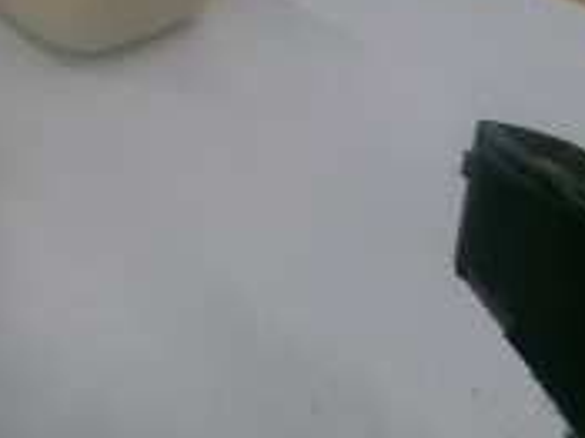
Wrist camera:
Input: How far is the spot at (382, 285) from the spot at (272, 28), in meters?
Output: 0.129
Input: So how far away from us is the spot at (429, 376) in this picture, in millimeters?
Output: 192
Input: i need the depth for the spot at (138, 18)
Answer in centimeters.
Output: 22.7
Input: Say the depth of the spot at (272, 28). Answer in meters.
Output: 0.290
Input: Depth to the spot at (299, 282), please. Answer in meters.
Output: 0.198
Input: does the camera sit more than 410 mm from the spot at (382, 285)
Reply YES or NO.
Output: NO.
